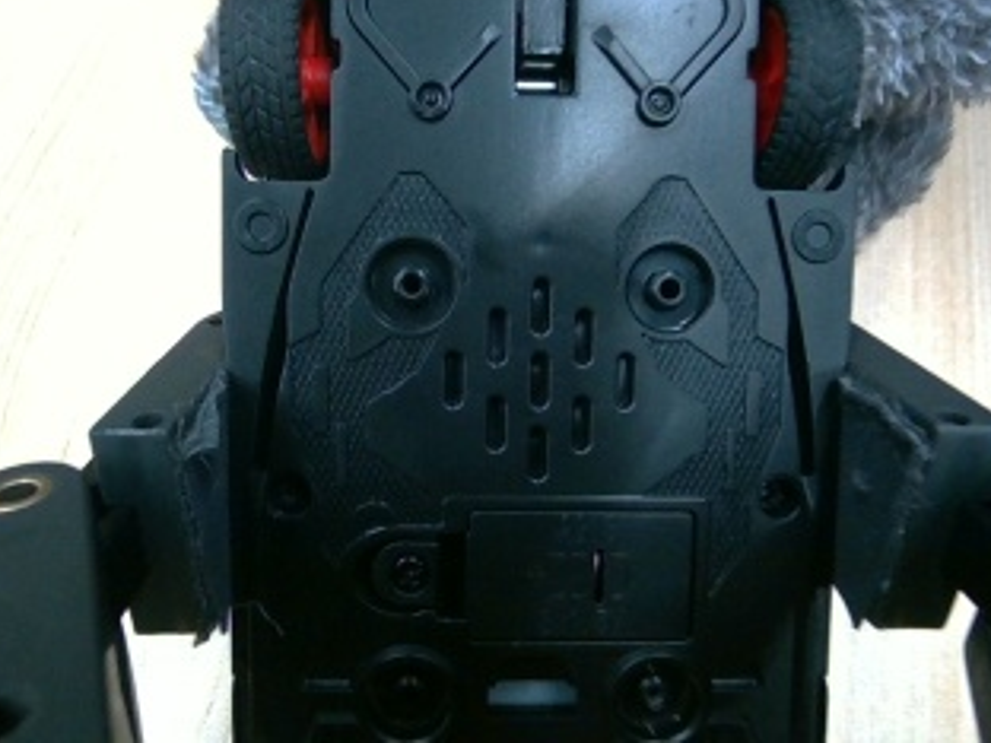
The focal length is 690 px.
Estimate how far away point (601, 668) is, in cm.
8.4
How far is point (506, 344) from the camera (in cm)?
8.1
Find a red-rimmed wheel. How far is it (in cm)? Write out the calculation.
Pixel: (274, 52)
Edges: (223, 80), (328, 80)
Apparent size = 328 - 223 = 105 px
True size ~ 1.2 cm
Distance from the camera = focal length * true size / apparent size = 690 * 1.2 / 105 = 7.9 cm
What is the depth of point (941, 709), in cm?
12.9
